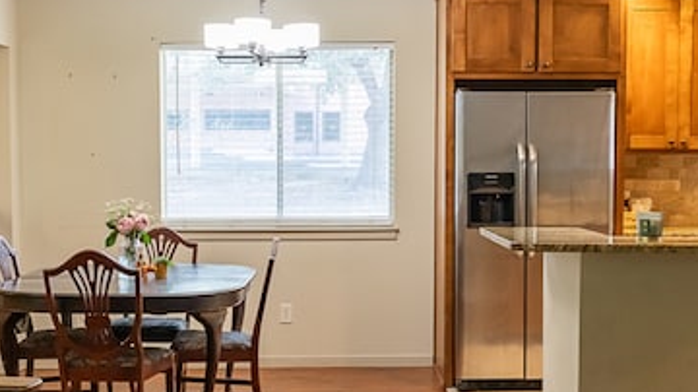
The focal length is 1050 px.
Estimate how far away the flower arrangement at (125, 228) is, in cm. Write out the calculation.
Edge pixels: (128, 198), (128, 251)
Actual span: about 25.8 cm
Span in the image = 251 - 198 = 53 px
Distance from the camera = focal length * actual span / span in the image = 1050 * 25.8 / 53 = 511.1 cm
